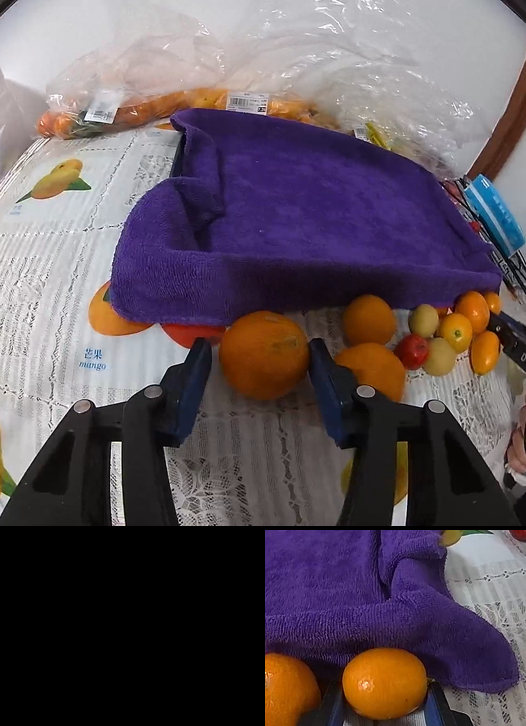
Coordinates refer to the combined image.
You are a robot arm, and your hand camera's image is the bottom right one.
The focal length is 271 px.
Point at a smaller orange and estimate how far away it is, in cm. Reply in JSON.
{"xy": [385, 682], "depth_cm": 10.5}
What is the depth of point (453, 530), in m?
0.213
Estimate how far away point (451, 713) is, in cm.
9.3
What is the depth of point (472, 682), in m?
0.126
